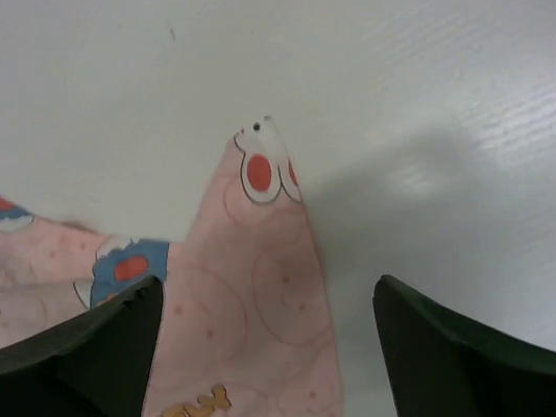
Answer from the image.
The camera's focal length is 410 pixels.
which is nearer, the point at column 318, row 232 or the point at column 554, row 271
point at column 554, row 271
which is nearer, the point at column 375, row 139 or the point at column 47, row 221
point at column 375, row 139
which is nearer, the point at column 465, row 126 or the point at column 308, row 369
point at column 465, row 126
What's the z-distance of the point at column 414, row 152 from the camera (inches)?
8.5
